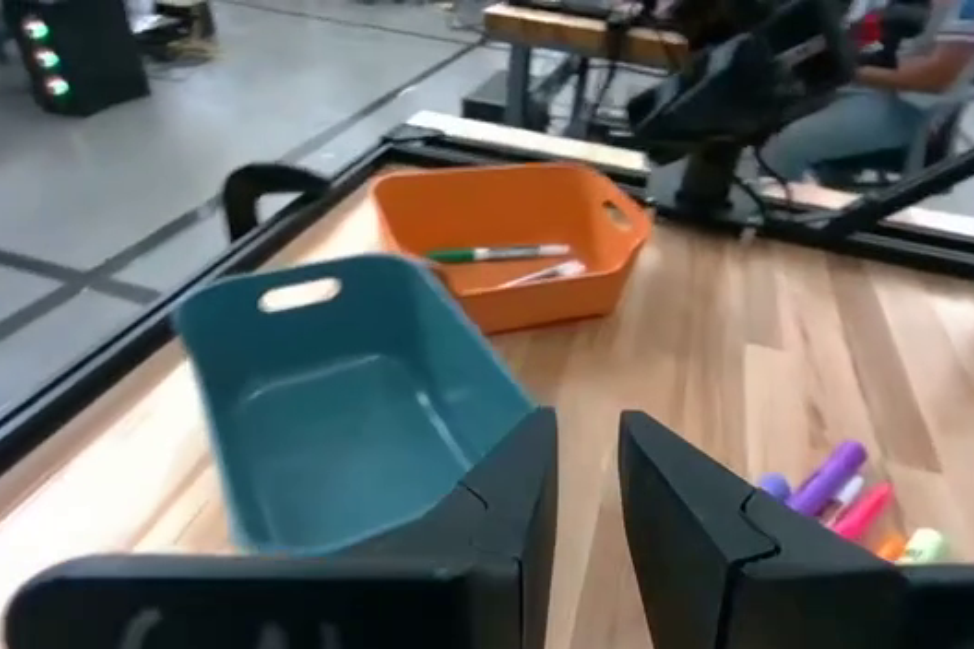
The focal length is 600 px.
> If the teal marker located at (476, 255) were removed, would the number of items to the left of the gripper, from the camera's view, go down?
yes
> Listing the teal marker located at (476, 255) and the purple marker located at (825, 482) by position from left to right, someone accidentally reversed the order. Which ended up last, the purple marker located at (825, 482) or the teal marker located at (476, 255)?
the teal marker
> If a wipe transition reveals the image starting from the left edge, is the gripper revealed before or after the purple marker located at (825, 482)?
before
